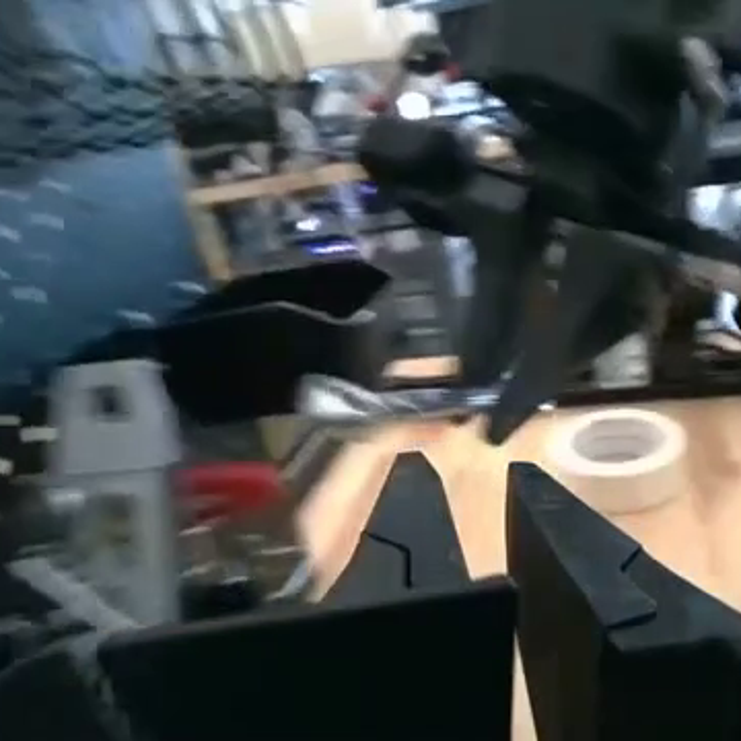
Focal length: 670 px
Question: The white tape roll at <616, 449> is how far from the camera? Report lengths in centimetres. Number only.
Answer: 59.7

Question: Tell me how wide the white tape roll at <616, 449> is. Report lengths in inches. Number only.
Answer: 4.1

